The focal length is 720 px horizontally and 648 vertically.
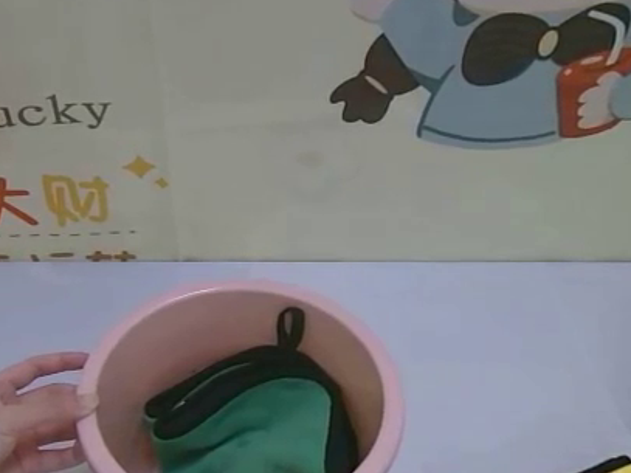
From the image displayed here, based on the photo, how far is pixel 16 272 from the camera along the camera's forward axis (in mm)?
697

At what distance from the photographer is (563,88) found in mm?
605

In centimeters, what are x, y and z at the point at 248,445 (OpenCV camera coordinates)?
(-4.8, 16.6, 50.0)

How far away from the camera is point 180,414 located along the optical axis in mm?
493

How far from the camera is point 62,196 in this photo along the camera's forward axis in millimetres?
647

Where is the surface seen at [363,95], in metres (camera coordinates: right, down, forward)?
(0.037, -0.126, 0.600)

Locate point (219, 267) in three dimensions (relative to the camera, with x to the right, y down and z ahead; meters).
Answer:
(-0.098, 0.035, 0.717)

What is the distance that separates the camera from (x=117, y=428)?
474 millimetres

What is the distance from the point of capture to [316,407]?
1.617 ft

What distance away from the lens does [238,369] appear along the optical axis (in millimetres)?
520

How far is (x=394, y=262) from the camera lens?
748 millimetres

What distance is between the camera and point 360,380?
461mm
